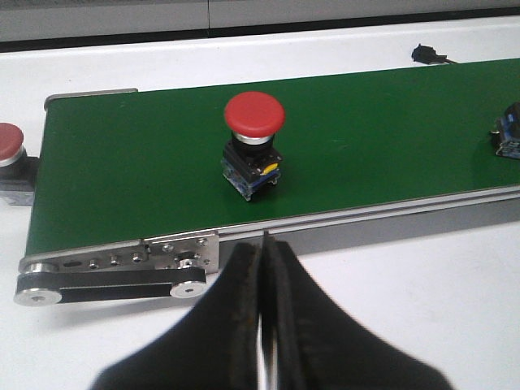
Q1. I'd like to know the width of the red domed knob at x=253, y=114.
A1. About 1.4 inches

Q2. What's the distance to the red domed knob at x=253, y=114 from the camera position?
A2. About 9.5 inches

